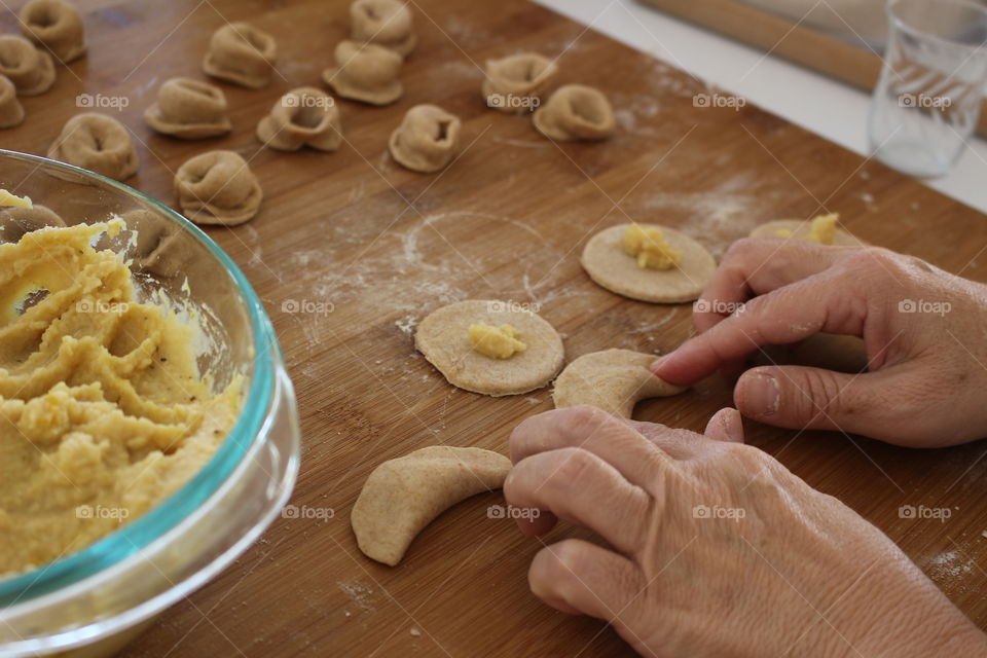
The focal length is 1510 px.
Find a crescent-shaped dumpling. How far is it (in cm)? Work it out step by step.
Location: (419, 495)
Edge pixels: (356, 534), (491, 451)
Size in pixels = sqrt((491 - 356)^2 + (534 - 451)^2) = 158 px
Real size: about 5.6 cm
Distance from the camera = focal length * real size / size in pixels = 1510 * 5.6 / 158 = 53.5 cm
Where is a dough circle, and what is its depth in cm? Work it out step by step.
Location: (481, 367)
Edge pixels: (414, 334), (562, 361)
Size in pixels = sqrt((562 - 414)^2 + (361 - 334)^2) = 150 px
Real size: about 6.0 cm
Distance from the camera = focal length * real size / size in pixels = 1510 * 6.0 / 150 = 60.4 cm
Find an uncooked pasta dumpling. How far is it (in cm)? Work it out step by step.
Location: (96, 146)
Edge pixels: (61, 134), (136, 159)
Size in pixels = sqrt((136 - 61)^2 + (159 - 134)^2) = 79 px
Real size: about 3.5 cm
Distance from the camera = focal length * real size / size in pixels = 1510 * 3.5 / 79 = 66.9 cm
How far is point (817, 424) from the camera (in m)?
0.580
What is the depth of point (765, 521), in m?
0.497
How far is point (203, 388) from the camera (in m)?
0.505
